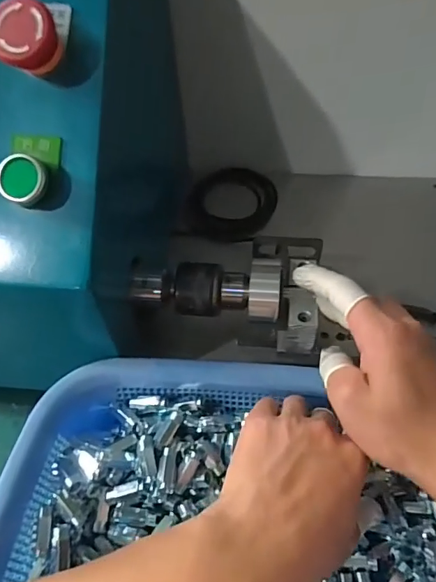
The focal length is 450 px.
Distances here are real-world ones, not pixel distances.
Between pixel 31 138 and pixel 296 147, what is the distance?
0.315 m

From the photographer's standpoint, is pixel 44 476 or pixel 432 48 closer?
pixel 44 476

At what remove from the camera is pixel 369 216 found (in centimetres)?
48.9

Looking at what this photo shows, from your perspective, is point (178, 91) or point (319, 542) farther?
point (178, 91)

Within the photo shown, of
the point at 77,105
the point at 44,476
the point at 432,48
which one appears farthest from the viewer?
the point at 432,48

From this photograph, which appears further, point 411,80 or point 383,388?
point 411,80

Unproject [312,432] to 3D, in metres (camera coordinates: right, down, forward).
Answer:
(0.053, 0.080, 0.255)

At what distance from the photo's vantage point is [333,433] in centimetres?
25.6

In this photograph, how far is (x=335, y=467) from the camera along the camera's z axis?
0.796 feet

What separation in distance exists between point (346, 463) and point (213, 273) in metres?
0.156

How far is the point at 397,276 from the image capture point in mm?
439

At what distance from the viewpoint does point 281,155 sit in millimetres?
511

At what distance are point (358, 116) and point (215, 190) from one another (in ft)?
0.568

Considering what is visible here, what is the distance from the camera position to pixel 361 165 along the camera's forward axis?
1.665 ft

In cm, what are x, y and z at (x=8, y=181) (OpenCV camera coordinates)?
(-12.1, -6.3, 25.7)

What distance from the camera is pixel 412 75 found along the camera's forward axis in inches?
17.79

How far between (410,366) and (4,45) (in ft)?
0.930

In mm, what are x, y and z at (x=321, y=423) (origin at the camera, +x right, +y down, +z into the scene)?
(60, 77, 260)

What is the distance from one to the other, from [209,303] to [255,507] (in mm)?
146

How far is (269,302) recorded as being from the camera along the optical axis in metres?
0.319

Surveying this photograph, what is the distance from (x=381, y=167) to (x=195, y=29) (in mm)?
249

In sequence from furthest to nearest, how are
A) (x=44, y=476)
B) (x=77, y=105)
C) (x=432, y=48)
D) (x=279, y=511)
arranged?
1. (x=432, y=48)
2. (x=44, y=476)
3. (x=77, y=105)
4. (x=279, y=511)

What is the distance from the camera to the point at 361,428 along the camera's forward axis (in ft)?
0.779
